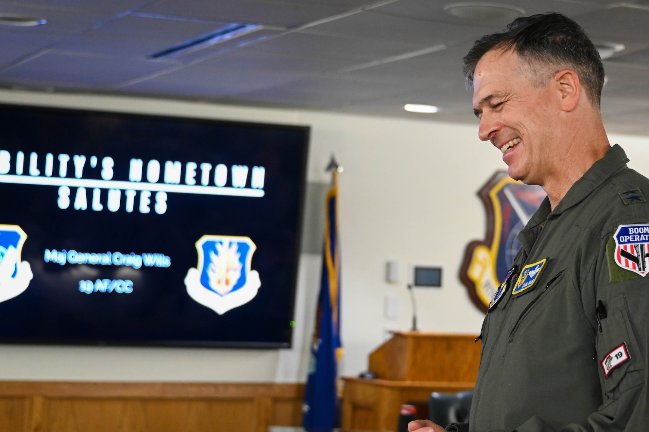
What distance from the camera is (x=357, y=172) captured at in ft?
19.8

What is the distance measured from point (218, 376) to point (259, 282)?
2.29ft

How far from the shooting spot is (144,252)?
17.6 feet

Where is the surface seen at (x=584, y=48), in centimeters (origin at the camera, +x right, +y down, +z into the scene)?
(39, -25, 133)

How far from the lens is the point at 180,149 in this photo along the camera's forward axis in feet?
17.7

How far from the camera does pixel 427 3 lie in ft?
10.0

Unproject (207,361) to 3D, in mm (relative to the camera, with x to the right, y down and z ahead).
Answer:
(-767, 957, 5676)

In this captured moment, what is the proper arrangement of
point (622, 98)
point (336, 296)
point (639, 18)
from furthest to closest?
point (336, 296) > point (622, 98) > point (639, 18)

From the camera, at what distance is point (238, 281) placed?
5.55 meters

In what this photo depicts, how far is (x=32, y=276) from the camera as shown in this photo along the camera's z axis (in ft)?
17.0

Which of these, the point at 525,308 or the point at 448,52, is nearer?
the point at 525,308

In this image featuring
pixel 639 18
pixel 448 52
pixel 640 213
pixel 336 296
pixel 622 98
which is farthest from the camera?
pixel 336 296

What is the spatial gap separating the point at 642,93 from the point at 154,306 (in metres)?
3.10

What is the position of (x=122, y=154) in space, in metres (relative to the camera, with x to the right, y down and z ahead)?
(-1.24, -0.37, 5.31)

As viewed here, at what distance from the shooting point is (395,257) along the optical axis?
20.0ft

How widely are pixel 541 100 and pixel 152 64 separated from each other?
3396 millimetres

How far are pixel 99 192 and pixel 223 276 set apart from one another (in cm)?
93

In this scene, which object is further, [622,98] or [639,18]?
[622,98]

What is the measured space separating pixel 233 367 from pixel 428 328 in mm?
1408

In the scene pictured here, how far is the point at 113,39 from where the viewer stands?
385cm

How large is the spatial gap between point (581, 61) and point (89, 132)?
4.34 meters

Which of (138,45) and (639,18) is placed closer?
(639,18)

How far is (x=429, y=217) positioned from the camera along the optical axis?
6.17 metres
